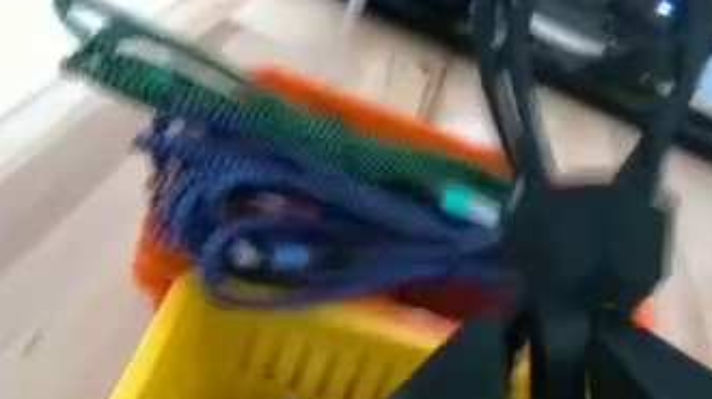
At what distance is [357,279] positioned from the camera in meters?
0.177

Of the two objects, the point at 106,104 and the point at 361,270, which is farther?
the point at 106,104

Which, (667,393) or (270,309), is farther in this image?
(270,309)

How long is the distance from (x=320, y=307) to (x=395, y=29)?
40.2cm

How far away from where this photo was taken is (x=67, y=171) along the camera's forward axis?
30.4 centimetres

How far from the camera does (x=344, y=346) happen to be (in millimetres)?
182

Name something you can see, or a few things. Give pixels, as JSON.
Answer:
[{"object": "black USB cable", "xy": [656, 141]}]

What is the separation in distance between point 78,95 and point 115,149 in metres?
0.042

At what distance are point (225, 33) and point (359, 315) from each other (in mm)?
307

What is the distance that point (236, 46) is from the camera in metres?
0.439

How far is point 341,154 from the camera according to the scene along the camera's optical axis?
0.693 feet

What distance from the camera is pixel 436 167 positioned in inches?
9.52

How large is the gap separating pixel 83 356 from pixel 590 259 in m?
0.184

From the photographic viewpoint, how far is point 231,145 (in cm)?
18.0

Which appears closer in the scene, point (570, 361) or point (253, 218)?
point (570, 361)

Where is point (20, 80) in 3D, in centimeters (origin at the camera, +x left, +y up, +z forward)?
(14.6, 5.2, 34.3)

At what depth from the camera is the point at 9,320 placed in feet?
0.783

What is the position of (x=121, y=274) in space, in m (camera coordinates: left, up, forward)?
(0.081, -0.027, 0.267)
